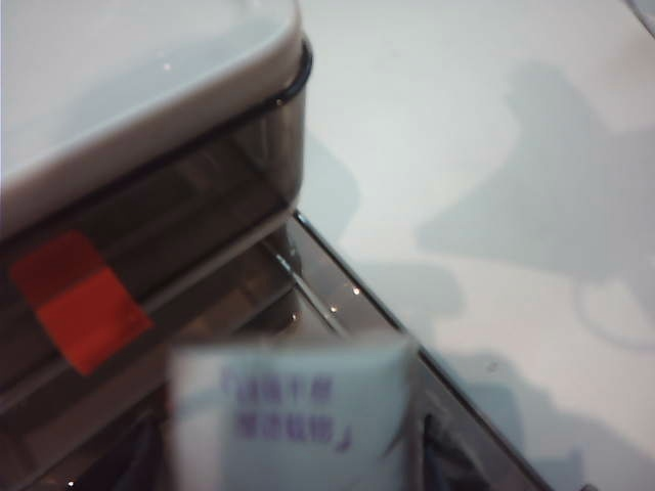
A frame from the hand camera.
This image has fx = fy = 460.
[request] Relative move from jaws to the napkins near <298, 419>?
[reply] Right 0.1 cm, up 0.2 cm and forward 0.2 cm.
